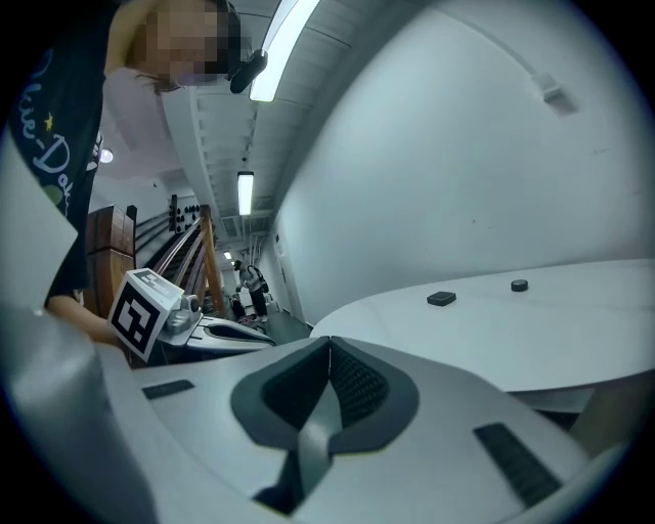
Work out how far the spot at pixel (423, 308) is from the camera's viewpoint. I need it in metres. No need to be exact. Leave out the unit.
0.41
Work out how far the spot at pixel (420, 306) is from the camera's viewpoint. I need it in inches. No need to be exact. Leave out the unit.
17
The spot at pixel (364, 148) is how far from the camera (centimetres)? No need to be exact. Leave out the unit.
77
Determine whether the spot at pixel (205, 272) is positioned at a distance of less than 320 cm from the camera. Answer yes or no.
yes
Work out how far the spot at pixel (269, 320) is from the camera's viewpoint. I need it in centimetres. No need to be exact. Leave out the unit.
328
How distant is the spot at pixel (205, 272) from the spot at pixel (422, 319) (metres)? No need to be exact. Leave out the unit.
2.60
